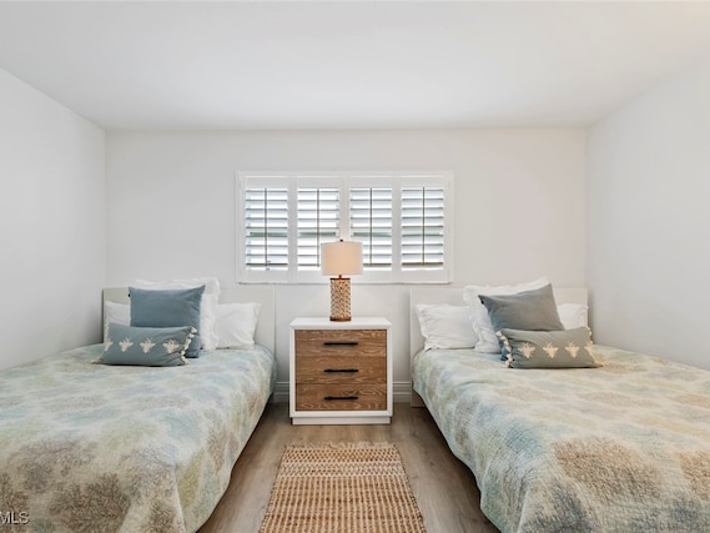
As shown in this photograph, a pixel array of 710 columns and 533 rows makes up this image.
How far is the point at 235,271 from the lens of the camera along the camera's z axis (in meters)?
4.12

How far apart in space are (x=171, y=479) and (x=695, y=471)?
168cm

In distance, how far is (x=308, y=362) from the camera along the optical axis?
11.6 feet

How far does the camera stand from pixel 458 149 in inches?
164

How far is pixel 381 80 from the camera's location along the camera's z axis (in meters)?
3.05

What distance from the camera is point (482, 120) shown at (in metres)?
3.92

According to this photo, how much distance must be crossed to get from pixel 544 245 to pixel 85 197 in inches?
147

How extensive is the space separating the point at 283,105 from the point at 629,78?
2234 millimetres

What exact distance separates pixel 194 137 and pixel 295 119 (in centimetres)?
95

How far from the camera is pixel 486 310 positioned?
11.5ft

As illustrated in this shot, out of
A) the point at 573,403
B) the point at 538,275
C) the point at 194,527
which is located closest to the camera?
the point at 194,527

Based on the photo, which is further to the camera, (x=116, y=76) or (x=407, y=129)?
(x=407, y=129)

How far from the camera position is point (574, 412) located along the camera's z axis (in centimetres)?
205

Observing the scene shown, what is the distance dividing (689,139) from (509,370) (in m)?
1.74

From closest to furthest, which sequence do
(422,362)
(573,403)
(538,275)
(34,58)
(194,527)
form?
(194,527) < (573,403) < (34,58) < (422,362) < (538,275)

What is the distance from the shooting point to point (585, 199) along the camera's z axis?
13.8 ft

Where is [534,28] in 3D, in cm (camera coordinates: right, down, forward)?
(87, -116, 243)

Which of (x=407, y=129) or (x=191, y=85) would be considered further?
(x=407, y=129)

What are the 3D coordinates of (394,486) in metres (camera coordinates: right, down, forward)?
(0.21, 1.14, 2.58)

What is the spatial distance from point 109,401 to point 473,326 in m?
2.42

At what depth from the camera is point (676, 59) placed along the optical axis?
2861 mm

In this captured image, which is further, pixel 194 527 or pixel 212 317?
pixel 212 317

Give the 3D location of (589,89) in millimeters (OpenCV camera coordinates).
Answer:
(1534, -1160, 3292)
